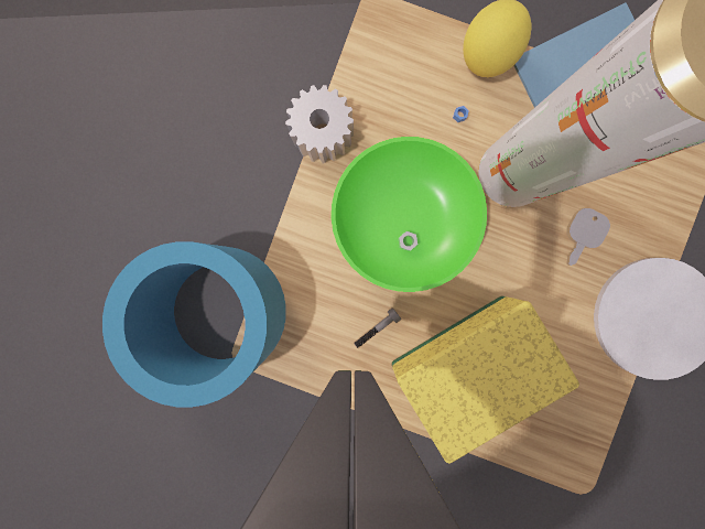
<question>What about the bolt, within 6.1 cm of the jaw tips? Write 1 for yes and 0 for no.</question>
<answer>0</answer>
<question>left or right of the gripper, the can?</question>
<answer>right</answer>
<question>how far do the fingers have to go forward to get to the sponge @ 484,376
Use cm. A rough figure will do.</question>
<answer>5 cm</answer>
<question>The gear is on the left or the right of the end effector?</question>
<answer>left</answer>
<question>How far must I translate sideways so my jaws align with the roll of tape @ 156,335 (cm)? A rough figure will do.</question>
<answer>14 cm left</answer>
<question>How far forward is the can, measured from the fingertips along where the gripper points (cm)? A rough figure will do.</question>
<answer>6 cm</answer>
